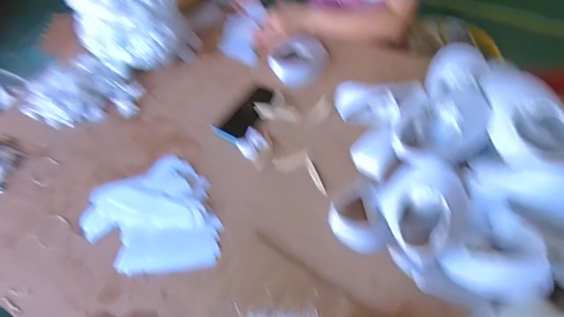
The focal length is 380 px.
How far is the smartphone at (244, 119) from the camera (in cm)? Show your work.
Edges: (221, 137), (272, 91)
True span across the line of sight ≈ 14.3 cm
Span in pixels = sqrt((272 - 221)^2 + (137 - 91)^2) = 69 px
Distance from the camera = focal length * true span / span in pixels = 380 * 14.3 / 69 = 78.8 cm
